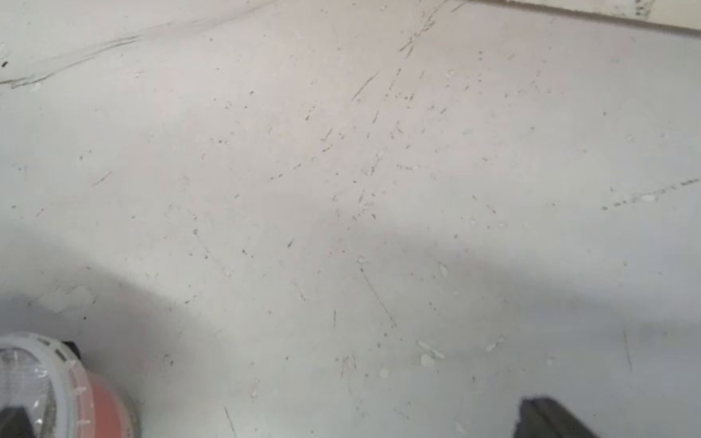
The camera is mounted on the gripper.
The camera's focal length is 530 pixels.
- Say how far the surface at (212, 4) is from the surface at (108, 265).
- 164 millimeters
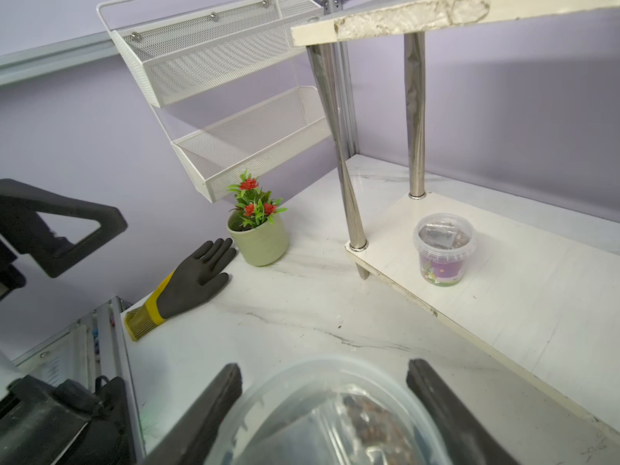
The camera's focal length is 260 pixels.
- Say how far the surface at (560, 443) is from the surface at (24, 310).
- 821 millimeters
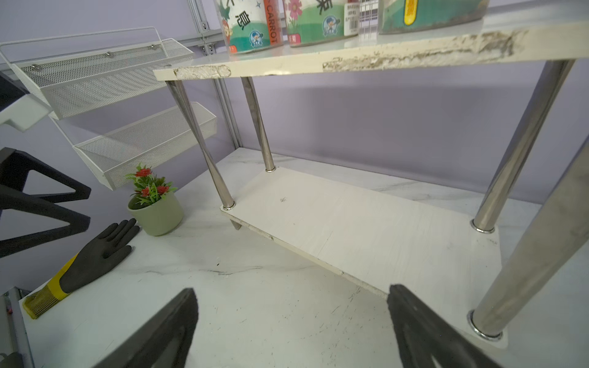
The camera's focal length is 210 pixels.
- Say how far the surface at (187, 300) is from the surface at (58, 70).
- 658 millimeters
